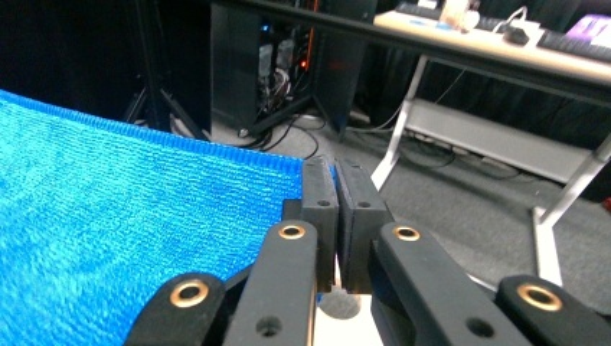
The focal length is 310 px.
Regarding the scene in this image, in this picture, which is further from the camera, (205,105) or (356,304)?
(205,105)

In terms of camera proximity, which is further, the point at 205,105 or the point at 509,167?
the point at 509,167

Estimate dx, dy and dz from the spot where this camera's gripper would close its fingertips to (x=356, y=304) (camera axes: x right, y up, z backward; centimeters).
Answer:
(4.4, -12.8, -20.5)

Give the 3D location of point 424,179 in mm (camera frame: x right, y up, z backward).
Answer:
(612, -35, -1604)

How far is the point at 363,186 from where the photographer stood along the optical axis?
0.295ft

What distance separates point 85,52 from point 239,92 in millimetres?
628

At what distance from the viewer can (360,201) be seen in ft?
0.268

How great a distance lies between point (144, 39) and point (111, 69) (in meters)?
0.184

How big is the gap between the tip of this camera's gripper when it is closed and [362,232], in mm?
35

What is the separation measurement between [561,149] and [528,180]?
50.5 centimetres

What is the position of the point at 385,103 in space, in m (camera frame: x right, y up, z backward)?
(0.476, 0.412, -1.851)

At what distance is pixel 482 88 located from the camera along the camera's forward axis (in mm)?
1612

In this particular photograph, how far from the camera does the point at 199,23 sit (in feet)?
4.119

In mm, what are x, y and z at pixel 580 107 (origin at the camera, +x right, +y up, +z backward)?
(1291, 307, -1459)

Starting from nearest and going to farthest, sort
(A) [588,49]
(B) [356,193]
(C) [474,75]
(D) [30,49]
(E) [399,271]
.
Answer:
(E) [399,271]
(B) [356,193]
(A) [588,49]
(D) [30,49]
(C) [474,75]

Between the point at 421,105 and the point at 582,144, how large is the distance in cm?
85.7

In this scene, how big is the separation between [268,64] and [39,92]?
38.52 inches

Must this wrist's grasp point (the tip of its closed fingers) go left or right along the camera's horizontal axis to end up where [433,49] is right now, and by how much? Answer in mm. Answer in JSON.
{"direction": "right", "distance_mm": 321}

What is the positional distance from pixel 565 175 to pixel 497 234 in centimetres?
36.2

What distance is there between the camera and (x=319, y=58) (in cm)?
187.3

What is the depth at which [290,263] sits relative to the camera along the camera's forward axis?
61 millimetres

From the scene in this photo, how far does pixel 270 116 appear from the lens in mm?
1702

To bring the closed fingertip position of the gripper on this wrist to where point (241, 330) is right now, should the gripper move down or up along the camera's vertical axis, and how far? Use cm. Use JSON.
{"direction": "down", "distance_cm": 1.8}

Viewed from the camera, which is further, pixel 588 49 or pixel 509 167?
pixel 509 167

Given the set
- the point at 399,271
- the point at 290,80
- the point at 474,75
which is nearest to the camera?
the point at 399,271

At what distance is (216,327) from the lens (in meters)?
0.052

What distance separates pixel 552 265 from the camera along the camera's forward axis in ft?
3.933
